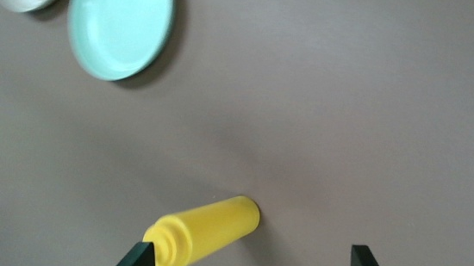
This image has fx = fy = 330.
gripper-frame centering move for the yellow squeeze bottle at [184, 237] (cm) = left: 6.7 and down: 4.5
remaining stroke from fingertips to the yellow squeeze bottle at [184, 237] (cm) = 11.6
